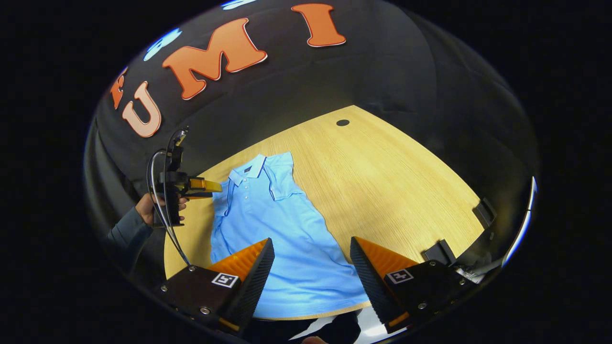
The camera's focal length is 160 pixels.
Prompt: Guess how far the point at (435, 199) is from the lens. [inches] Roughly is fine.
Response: I'd estimate 10 inches.

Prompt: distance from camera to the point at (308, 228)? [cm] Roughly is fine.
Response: Maybe 31 centimeters.

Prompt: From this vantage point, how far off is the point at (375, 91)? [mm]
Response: About 570 millimeters from the camera.

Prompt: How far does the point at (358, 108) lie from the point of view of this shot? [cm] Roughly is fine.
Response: 61 centimeters.

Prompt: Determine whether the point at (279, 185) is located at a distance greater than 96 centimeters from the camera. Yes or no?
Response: no

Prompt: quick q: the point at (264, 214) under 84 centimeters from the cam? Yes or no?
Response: yes

